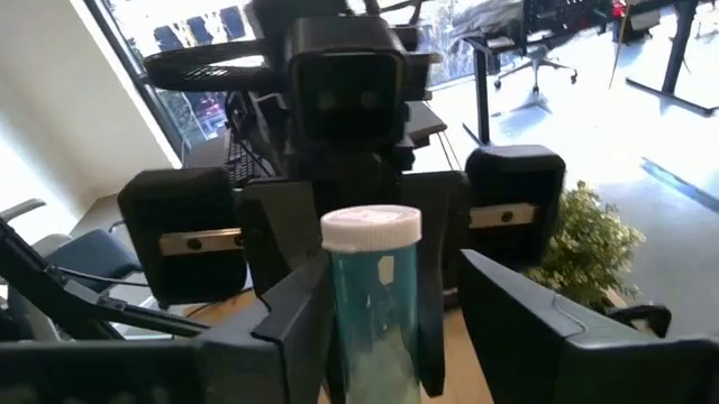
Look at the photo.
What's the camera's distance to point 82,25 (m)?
2.536 meters.
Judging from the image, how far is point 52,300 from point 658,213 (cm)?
227.7 centimeters.
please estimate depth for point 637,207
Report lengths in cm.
186.3 centimeters.
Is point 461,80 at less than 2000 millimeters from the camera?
No.
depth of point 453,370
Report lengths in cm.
53.3 centimeters.
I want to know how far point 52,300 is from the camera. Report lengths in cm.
46.1 centimeters.
